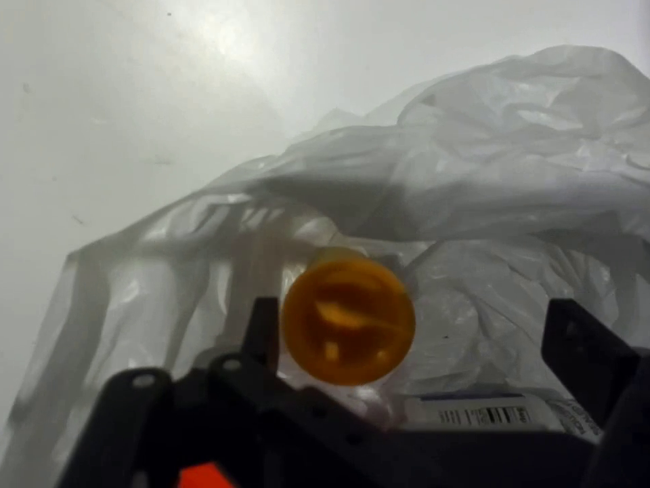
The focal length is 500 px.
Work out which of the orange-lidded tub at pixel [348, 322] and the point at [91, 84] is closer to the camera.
The orange-lidded tub at pixel [348, 322]

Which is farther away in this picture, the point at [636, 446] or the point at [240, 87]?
The point at [240, 87]

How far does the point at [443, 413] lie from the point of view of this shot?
Roughly 223 millimetres

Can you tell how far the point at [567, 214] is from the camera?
Roughly 163 millimetres

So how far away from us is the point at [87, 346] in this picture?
Roughly 146 millimetres

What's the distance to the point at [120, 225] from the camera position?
Roughly 235 millimetres

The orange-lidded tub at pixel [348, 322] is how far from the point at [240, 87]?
Roughly 115 millimetres

